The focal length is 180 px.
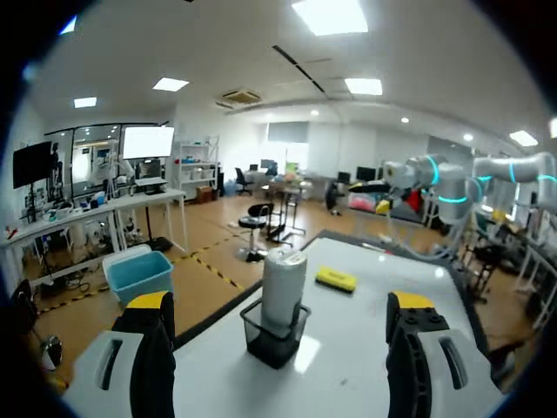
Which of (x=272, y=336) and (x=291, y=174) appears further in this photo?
(x=291, y=174)

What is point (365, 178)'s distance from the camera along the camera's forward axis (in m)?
4.098

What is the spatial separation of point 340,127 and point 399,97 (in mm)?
1988

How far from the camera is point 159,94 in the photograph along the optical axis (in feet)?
8.677

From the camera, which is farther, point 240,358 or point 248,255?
point 248,255

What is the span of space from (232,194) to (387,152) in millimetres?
4433

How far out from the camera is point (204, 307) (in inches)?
48.53

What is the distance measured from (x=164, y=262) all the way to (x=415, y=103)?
4.483m

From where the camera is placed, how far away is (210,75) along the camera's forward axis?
2.289 m

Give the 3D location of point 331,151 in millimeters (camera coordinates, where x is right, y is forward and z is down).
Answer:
(1265, 4530, -1666)

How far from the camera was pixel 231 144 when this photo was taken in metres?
5.097

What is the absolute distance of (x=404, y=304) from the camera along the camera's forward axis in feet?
0.237

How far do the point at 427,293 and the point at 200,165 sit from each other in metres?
5.105

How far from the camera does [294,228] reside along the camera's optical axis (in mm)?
3025

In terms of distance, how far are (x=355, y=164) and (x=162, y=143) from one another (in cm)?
416.0

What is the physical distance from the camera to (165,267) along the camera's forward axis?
122.2 cm

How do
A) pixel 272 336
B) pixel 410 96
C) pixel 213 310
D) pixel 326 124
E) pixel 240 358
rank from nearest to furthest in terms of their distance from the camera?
1. pixel 272 336
2. pixel 240 358
3. pixel 213 310
4. pixel 410 96
5. pixel 326 124

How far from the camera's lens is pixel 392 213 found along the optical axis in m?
1.445

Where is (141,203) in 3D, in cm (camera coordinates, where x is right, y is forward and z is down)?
(-124.8, 127.7, -10.7)

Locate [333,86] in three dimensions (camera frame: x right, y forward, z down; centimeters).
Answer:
(94.5, 272.7, -239.6)

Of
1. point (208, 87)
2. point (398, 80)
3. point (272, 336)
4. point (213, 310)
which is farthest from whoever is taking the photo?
point (208, 87)

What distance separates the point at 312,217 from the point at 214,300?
2818mm

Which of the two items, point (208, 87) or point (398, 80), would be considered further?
point (208, 87)
